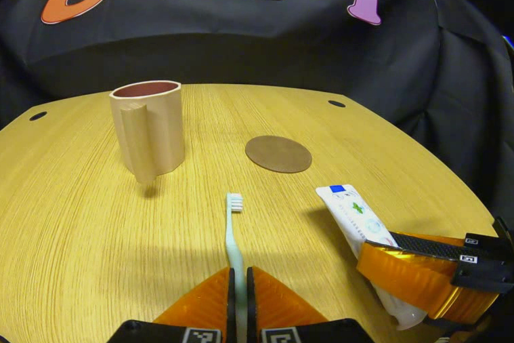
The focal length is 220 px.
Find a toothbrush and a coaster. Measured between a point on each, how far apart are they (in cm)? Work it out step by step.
Toothbrush: pixel (233, 198), depth ≈ 20.1 cm
Coaster: pixel (273, 151), depth ≈ 28.2 cm
Gap across the image ≈ 8.2 cm
Depth gap = 28.2 − 20.1 = 8.1 cm
Distance = √(gap across the image² + depth gap²) = √(8.2² + 8.1²) = 11.5 cm
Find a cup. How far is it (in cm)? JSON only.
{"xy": [146, 100], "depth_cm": 16.1}
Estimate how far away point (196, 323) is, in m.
0.075
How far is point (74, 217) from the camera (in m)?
0.161
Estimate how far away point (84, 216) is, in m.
0.165
